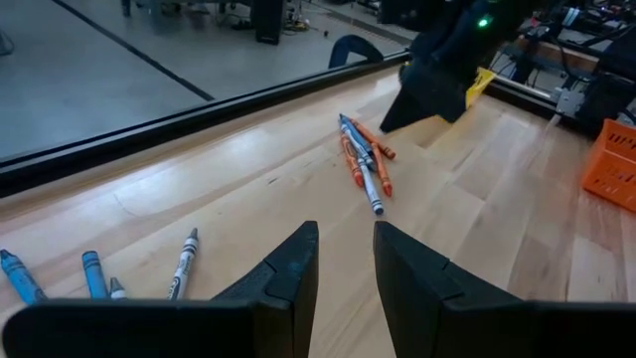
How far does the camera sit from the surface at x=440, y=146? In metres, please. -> approximately 0.4 metres
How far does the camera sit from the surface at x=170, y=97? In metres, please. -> approximately 2.1 metres
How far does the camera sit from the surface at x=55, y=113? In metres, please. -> approximately 1.7 metres
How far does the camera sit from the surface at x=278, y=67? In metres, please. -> approximately 2.9 metres
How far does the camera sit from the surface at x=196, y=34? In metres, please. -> approximately 3.2 metres
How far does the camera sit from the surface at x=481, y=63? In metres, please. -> approximately 0.3 metres
